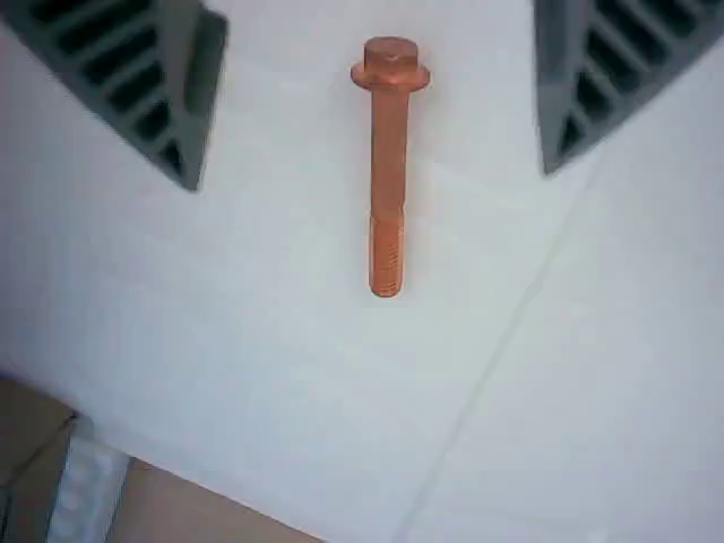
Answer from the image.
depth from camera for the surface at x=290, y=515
0.233 m
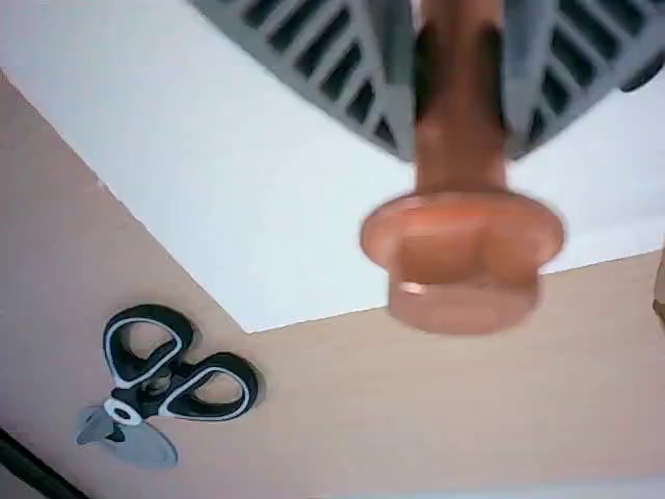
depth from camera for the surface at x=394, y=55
0.072 m
